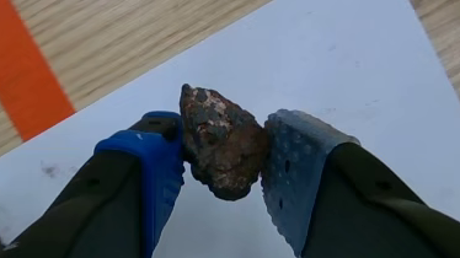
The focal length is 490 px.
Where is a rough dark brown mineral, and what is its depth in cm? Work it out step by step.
Location: (225, 143)
Edges: (193, 174), (237, 105)
Apparent span = √((237 - 193)² + (174 - 105)²) = 82 px
True span ≈ 2.3 cm
Depth = focal length · true span / apparent span = 490 · 2.3 / 82 = 13.7 cm
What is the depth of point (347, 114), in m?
0.166
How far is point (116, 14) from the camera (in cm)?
15.9
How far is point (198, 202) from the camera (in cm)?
16.3
